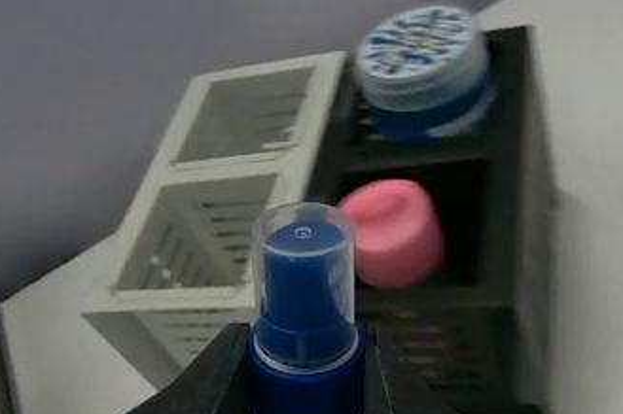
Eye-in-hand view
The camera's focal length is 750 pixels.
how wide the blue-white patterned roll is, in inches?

Width-wise, the blue-white patterned roll comes in at 2.5 in.

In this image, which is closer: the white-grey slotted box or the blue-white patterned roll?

Of the two, the white-grey slotted box and the blue-white patterned roll, the one nearest the camera is the blue-white patterned roll.

